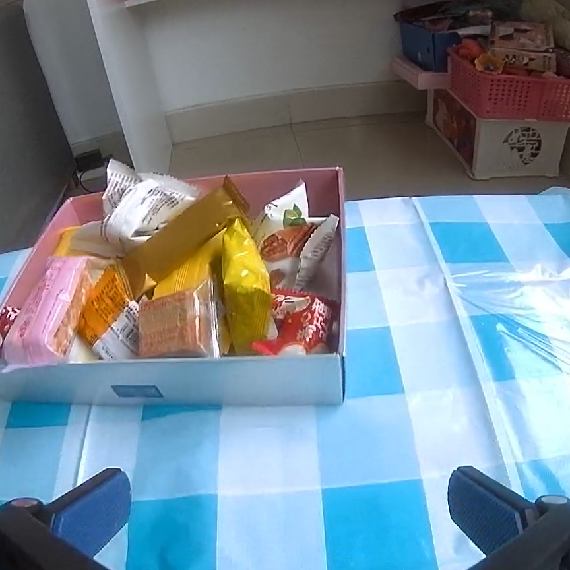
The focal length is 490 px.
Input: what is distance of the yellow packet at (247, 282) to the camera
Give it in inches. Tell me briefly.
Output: From where the picture was taken, the yellow packet at (247, 282) is about 11.0 in away.
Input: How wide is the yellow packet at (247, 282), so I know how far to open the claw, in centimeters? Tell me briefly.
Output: A gripper closing on the yellow packet at (247, 282) needs an opening of about 2.7 cm.
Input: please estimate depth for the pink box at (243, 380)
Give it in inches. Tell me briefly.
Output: In camera coordinates, the pink box at (243, 380) has a depth of 10.9 in.
